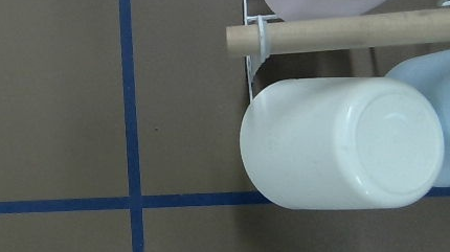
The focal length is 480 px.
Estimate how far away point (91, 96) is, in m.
0.40
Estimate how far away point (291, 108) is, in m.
0.24
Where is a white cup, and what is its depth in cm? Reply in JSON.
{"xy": [329, 143], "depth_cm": 20.9}
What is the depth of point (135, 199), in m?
0.39
